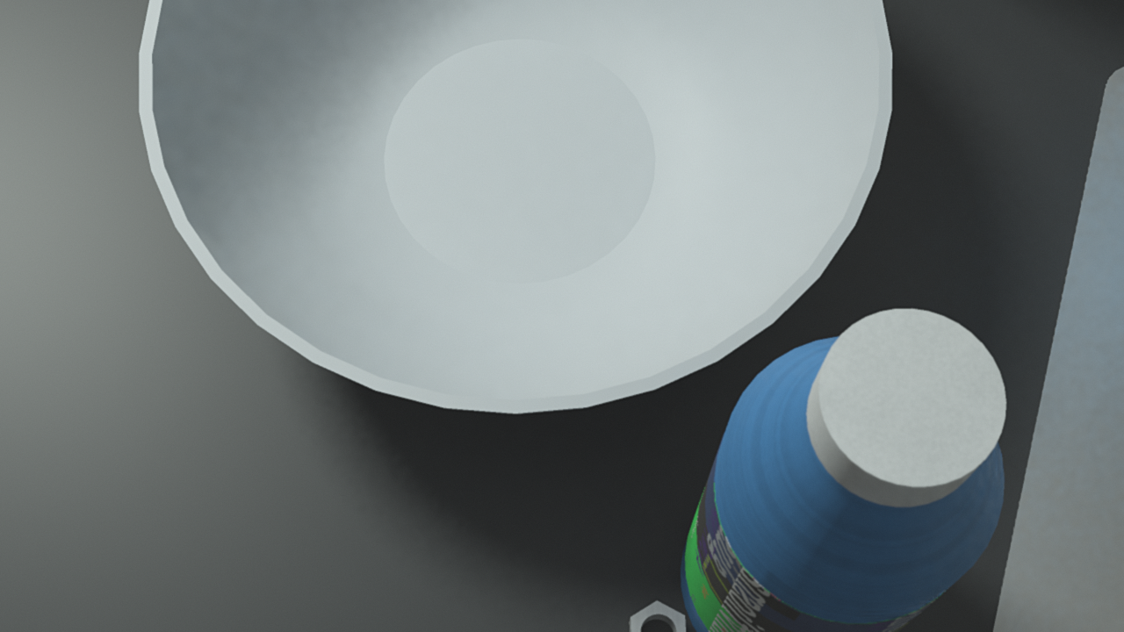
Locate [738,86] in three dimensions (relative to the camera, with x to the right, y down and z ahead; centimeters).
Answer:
(4.6, -6.0, 42.6)

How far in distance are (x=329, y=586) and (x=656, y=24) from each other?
0.171 metres

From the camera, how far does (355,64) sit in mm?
435

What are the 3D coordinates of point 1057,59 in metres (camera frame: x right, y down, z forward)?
(0.135, -0.070, 0.448)

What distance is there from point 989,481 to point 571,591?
13.3cm

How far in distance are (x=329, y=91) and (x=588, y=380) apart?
0.368 ft

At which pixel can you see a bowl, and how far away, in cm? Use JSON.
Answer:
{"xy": [515, 179], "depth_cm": 42.9}

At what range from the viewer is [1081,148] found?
0.438m

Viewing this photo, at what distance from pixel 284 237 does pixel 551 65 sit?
0.090m

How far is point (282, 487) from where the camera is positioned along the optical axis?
1.323 feet

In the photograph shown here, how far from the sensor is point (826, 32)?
0.403 metres

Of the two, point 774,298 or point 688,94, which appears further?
point 688,94

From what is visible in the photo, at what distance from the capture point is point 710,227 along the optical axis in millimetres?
416

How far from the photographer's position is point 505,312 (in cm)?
41.4

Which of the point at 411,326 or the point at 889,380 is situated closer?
the point at 889,380

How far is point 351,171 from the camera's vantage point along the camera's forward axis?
16.82 inches

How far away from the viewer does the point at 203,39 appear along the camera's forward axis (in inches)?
15.76
